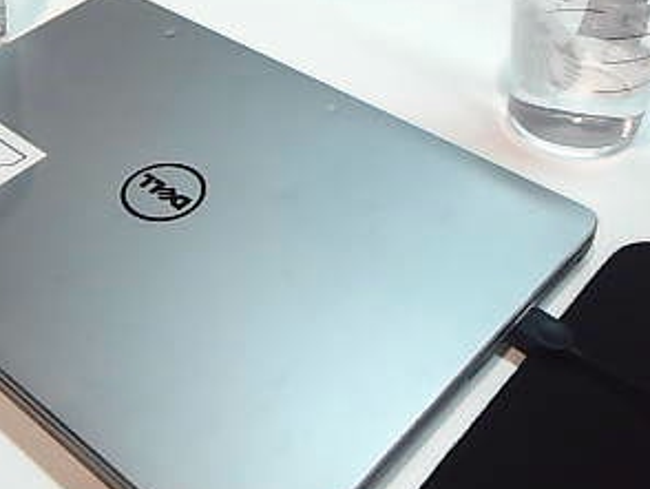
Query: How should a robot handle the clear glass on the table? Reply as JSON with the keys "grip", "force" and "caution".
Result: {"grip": "around the sides", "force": "gentle", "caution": "keep it upright and away from the electronics in case it holds liquid"}
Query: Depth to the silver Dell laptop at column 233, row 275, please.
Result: 42.9 cm
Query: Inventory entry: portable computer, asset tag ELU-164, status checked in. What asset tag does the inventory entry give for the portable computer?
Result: The asset tag given is ELU-164.
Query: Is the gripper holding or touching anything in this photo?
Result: No gripper can be seen in the photo, so nothing is shown being held or touched by one.
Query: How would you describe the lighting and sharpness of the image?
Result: The scene is brightly lit, and the image is somewhat soft and low in detail.
